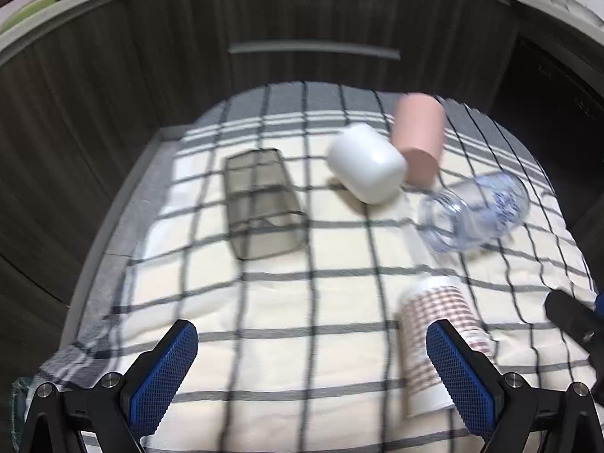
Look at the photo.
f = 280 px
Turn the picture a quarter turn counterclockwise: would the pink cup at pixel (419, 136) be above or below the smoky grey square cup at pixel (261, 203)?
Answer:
above
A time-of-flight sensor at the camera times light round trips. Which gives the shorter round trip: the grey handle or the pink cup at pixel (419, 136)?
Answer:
the pink cup
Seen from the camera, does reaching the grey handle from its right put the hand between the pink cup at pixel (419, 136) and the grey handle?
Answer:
yes
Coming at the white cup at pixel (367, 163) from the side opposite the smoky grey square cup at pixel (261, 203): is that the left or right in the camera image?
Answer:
right
